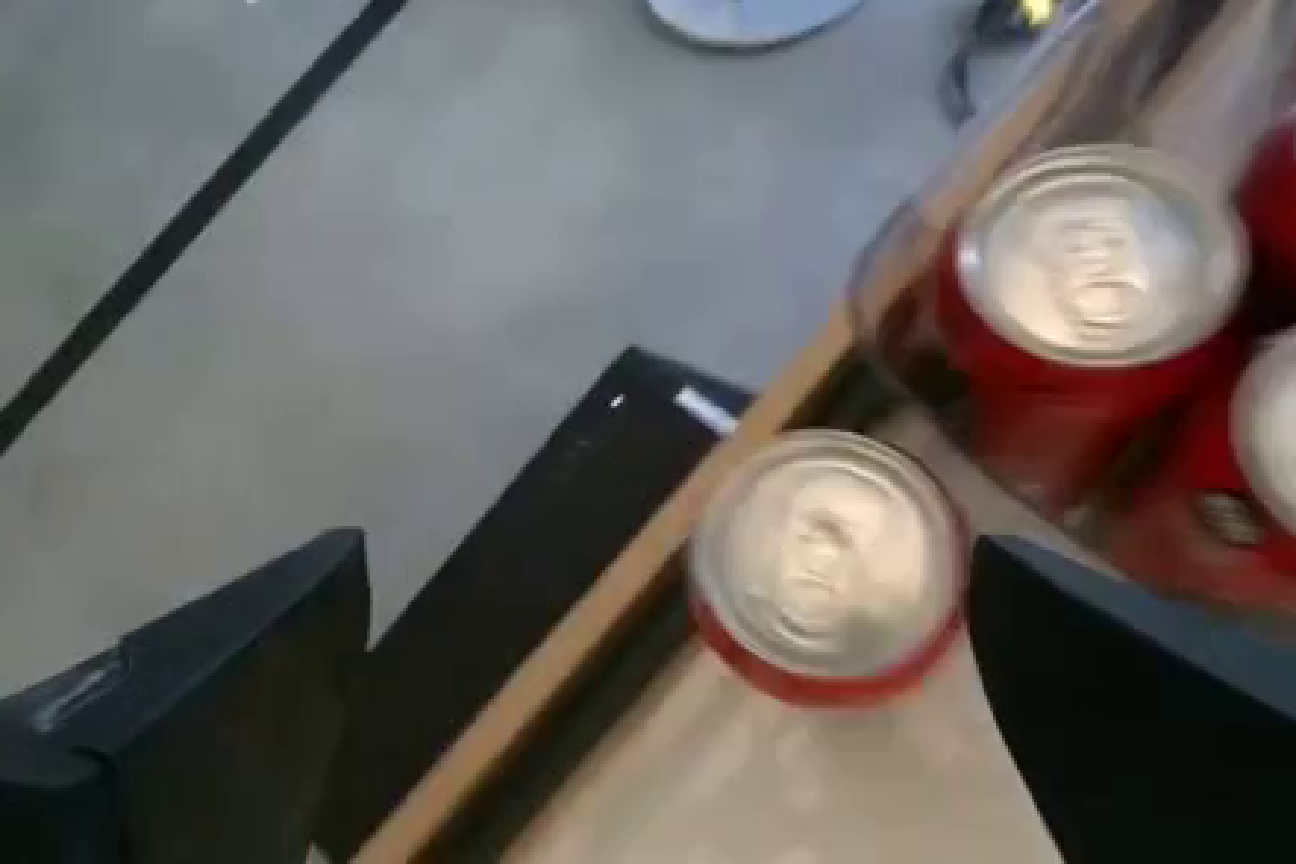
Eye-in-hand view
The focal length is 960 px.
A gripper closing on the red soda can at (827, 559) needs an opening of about 2.3 in.
